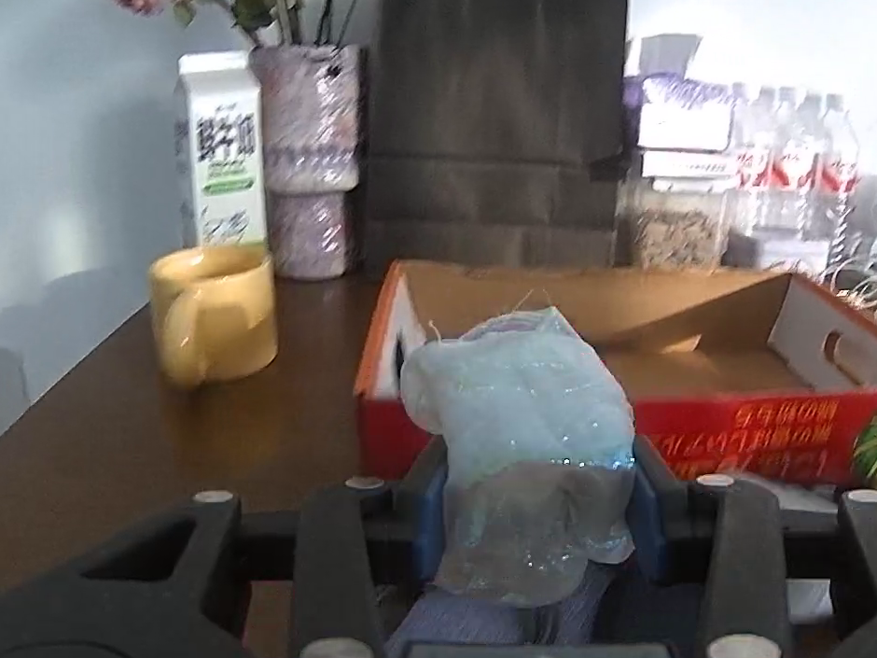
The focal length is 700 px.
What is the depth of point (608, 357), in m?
0.545
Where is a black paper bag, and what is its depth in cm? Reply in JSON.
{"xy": [497, 136], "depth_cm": 68.5}
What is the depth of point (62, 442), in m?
0.354
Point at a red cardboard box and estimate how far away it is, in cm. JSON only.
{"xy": [741, 368], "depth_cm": 53.2}
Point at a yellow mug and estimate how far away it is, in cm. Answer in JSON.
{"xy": [212, 296], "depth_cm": 43.7}
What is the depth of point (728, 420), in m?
0.330
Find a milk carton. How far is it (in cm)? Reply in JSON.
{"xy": [217, 136], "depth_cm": 59.2}
